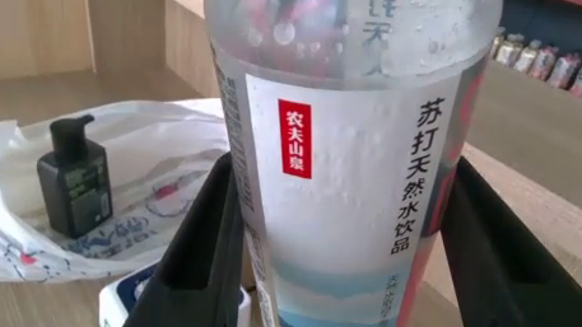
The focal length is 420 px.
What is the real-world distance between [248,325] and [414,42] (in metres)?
0.367

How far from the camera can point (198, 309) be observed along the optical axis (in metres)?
0.073

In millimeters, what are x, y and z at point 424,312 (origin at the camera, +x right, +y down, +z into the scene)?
(158, 176, 480)

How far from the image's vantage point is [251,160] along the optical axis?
8.7cm

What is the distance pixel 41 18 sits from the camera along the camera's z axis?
736 millimetres

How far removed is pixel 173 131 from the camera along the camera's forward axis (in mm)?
587

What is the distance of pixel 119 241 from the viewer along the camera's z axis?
48.6 cm

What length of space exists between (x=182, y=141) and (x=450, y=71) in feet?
1.842

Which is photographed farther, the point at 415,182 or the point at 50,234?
the point at 50,234

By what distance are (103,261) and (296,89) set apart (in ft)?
1.291

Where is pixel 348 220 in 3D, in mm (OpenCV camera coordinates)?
(12, 12, 88)

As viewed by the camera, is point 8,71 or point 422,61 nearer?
point 422,61

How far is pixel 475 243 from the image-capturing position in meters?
0.090

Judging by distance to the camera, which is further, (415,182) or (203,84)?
(203,84)

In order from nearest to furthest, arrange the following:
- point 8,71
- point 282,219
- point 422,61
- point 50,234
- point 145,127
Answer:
point 422,61, point 282,219, point 50,234, point 145,127, point 8,71

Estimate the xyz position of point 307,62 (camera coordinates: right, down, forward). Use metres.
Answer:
(0.003, -0.016, 0.069)

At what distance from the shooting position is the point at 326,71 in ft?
0.223

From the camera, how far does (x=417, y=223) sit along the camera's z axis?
0.310 feet

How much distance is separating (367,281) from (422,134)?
0.043 meters

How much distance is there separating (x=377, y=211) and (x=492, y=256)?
0.080 ft

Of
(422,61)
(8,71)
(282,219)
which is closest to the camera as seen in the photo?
(422,61)

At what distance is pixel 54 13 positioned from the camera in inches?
29.27

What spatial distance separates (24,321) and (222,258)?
1.337 feet
